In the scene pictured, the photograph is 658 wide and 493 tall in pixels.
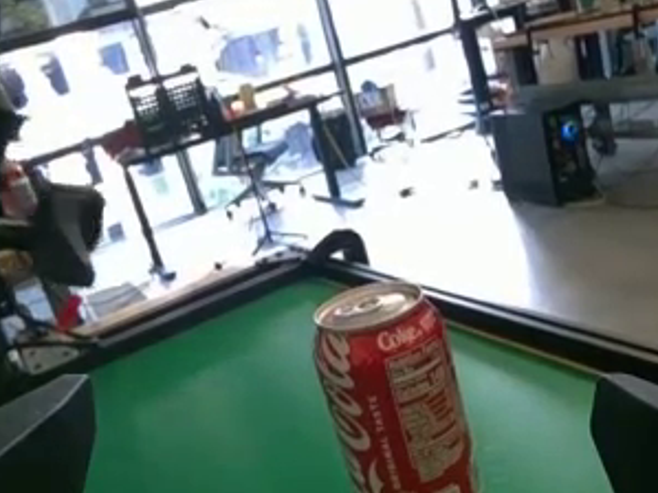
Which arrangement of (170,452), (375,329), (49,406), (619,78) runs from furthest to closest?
(619,78) → (170,452) → (375,329) → (49,406)

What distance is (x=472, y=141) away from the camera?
183.31 inches

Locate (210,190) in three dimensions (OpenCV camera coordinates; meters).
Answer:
(-0.692, -0.320, 4.144)

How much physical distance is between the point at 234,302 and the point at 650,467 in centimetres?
69.0

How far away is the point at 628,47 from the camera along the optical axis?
3428 mm

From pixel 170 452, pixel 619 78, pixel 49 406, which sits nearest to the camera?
pixel 49 406

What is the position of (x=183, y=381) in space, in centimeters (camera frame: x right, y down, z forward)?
(-12.9, 12.0, 62.1)

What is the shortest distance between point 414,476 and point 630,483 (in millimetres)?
234

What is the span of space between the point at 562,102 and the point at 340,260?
2.953 m

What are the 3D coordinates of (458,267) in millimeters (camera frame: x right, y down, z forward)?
(541, 92, 3035)

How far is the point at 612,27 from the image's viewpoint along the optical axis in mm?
3107

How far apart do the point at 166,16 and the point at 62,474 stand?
180.80 inches

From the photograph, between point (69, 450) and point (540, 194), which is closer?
point (69, 450)

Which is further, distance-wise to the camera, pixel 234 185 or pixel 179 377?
pixel 234 185

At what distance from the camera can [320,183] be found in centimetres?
443.6

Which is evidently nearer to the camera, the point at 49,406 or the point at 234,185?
the point at 49,406

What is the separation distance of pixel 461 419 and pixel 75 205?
0.270 metres

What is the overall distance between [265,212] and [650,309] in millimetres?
2342

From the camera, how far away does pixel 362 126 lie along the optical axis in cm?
462.8

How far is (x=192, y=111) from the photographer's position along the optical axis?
3958mm

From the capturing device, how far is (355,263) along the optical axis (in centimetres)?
78.0

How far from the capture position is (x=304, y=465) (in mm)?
441

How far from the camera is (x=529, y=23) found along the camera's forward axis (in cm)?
367.9
